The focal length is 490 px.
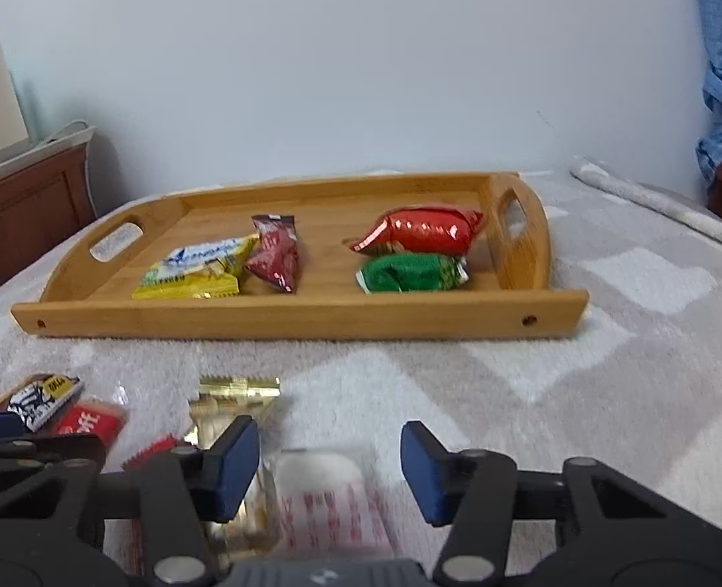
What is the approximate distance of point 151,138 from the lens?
0.732 m

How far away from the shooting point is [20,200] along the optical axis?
0.558 metres

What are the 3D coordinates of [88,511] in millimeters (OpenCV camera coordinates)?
(-45, 36, 67)

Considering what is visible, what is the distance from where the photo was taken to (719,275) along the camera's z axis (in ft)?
0.987

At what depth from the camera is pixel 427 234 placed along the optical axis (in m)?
0.302

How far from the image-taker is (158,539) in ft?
0.199

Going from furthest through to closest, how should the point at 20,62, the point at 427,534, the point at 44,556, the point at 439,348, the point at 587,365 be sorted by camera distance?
the point at 20,62 > the point at 439,348 > the point at 587,365 > the point at 427,534 > the point at 44,556

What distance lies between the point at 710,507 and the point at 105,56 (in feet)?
2.958

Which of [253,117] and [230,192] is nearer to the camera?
[230,192]

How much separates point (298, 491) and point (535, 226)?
217 millimetres

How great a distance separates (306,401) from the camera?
0.236 meters

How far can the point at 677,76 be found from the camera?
54.9cm

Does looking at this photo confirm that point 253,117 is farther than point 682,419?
Yes

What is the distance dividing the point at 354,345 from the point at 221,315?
7.7 cm

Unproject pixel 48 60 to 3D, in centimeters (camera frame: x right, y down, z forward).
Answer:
(-54.7, -42.4, 68.1)

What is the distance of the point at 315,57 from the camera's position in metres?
0.639

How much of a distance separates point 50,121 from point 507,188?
80.3cm
